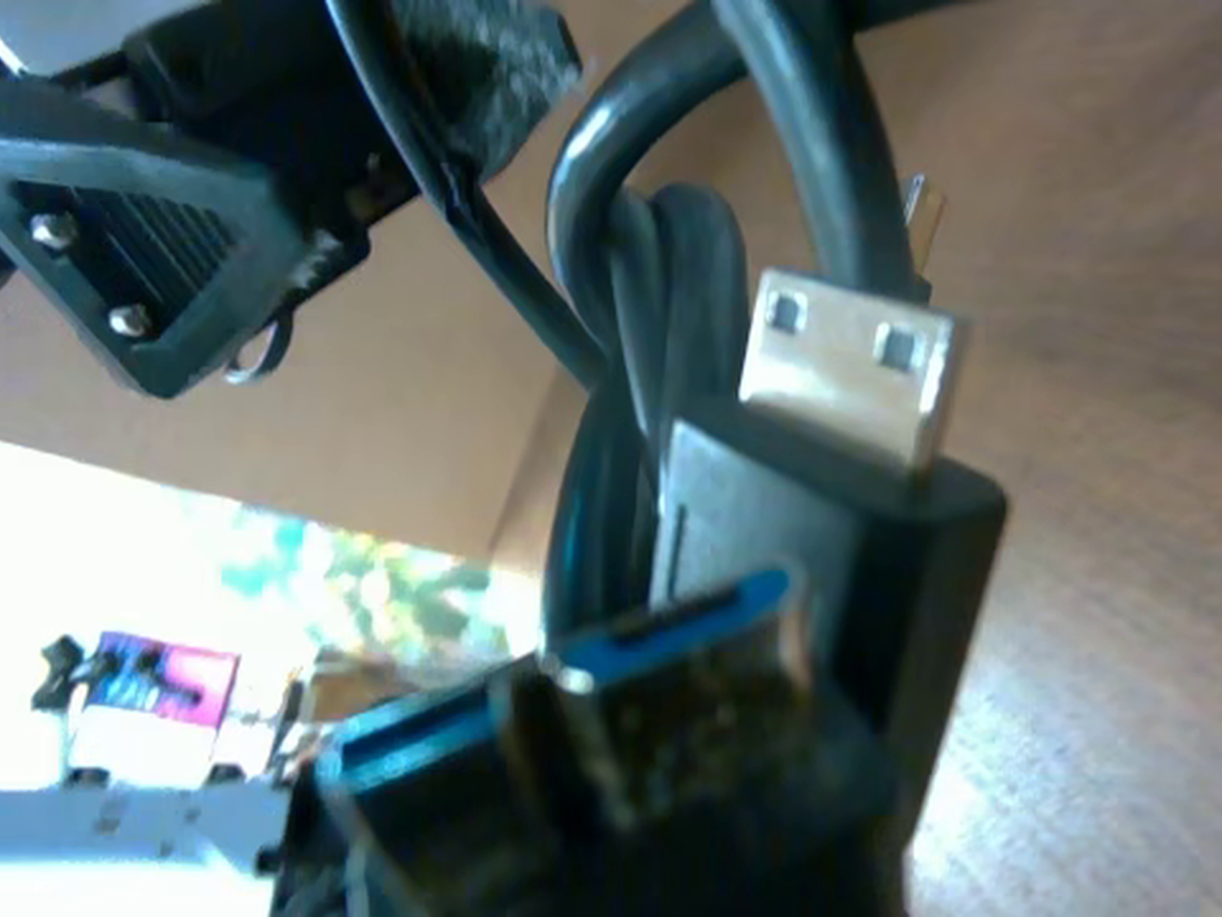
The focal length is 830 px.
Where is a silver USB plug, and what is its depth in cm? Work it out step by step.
Pixel: (843, 357)
Endpoints: (827, 443), (867, 293)
Span in pixels = sqrt((867 - 827)^2 + (443 - 293)^2) = 155 px
True span: about 1.7 cm
Depth = focal length * true span / span in pixels = 830 * 1.7 / 155 = 9.1 cm
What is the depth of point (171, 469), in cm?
80.8
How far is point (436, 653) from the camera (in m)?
2.555
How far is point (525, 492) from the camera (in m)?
0.867
